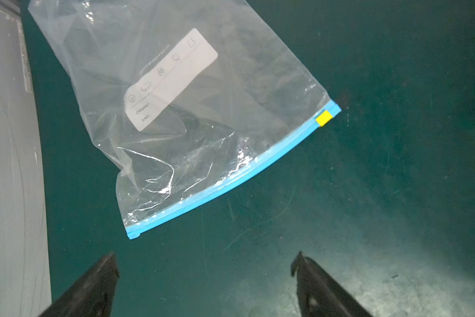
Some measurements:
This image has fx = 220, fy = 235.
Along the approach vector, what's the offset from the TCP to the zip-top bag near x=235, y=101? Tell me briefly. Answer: Something like 189 millimeters.
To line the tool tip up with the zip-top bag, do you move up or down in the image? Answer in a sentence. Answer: Camera frame says up.
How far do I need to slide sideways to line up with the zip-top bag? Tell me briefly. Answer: 33 millimeters to the right, more or less.
